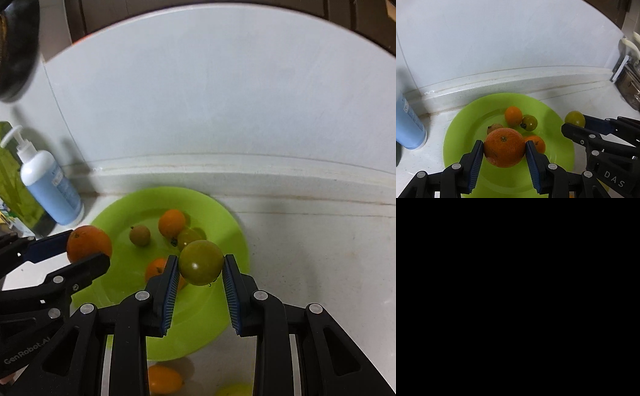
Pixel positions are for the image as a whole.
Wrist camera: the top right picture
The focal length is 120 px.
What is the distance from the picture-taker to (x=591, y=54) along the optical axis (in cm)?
31.5

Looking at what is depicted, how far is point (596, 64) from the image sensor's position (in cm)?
36.6

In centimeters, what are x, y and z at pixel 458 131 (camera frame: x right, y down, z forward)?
(-9.9, 5.3, 18.1)

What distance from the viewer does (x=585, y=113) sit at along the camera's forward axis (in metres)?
0.289

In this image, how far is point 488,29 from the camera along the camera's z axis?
0.167 m

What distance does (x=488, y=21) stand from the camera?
157 millimetres

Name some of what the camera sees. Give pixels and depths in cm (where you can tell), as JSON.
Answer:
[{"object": "pale wall", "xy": [505, 46], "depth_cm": 20.4}, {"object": "green plate", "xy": [505, 196], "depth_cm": 13.1}, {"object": "small green tomato", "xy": [529, 122], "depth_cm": 20.7}, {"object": "small orange fruit", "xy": [538, 143]}, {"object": "brownish fruit", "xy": [494, 128]}]

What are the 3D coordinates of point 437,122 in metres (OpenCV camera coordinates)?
(-0.158, 0.043, 0.203)

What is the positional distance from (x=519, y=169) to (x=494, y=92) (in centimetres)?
15.8

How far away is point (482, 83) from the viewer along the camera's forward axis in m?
0.230

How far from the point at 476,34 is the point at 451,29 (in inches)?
1.62

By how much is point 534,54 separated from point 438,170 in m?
0.281

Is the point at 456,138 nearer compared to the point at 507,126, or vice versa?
the point at 456,138

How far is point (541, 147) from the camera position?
16.8cm

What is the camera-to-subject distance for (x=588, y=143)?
95 mm

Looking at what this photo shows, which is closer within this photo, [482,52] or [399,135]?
[399,135]

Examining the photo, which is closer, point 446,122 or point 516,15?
point 516,15

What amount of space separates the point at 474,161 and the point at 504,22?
0.631 ft
